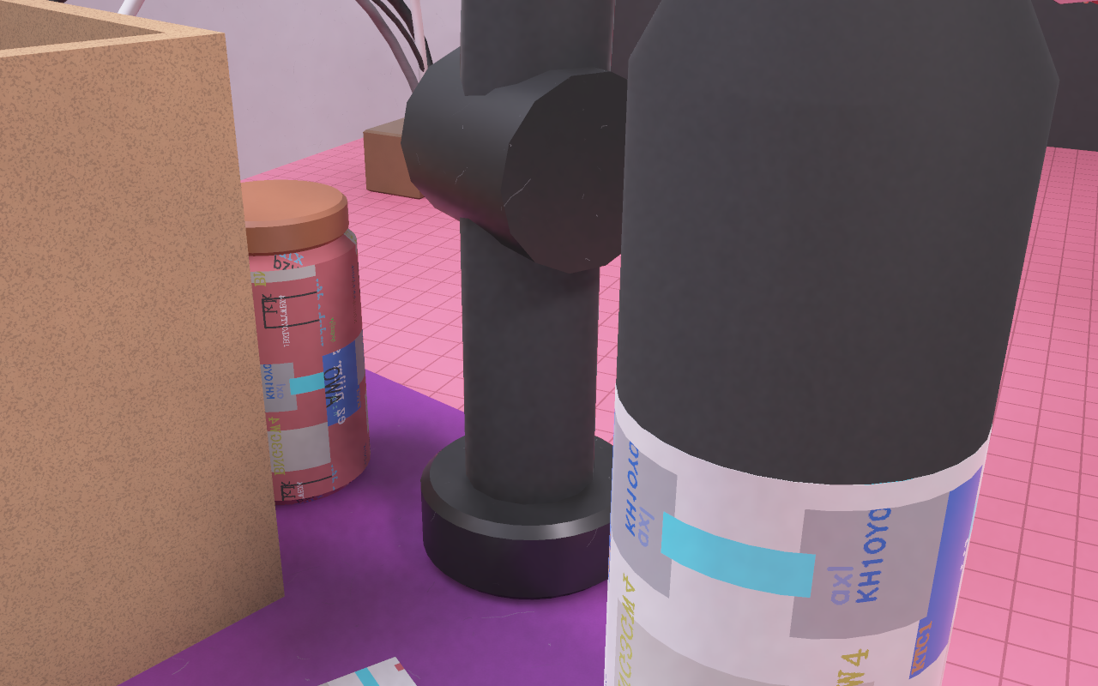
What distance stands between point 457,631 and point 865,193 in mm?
276

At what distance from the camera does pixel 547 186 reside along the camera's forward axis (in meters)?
0.369

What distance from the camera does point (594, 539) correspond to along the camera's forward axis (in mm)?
430

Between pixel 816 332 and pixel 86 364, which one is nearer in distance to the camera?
pixel 816 332

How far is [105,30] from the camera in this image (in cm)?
37.4

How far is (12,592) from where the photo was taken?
0.348 m

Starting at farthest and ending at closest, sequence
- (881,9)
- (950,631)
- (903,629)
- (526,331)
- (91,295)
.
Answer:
(526,331)
(91,295)
(950,631)
(903,629)
(881,9)

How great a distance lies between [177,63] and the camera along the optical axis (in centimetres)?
34.0

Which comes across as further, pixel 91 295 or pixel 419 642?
pixel 419 642

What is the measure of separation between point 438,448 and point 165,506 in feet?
0.607

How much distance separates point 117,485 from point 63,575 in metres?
0.034

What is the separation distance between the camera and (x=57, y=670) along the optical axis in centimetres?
36.9

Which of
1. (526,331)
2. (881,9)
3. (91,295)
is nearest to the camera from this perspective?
(881,9)

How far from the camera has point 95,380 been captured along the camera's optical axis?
349mm

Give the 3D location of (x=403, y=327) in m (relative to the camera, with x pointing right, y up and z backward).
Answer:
(-0.093, 0.010, -0.695)

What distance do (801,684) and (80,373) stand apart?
23.9cm

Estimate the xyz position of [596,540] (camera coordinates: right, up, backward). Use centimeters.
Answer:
(1.9, -7.8, -43.1)

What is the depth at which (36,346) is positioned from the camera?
33.2 centimetres

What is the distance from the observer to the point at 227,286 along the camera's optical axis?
0.376 metres

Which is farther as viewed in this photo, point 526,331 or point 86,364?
point 526,331

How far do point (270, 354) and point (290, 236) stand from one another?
0.052 meters

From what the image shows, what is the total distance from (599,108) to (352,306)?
0.548ft

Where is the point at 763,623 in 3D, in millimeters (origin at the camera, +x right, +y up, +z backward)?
(47, -62, -239)
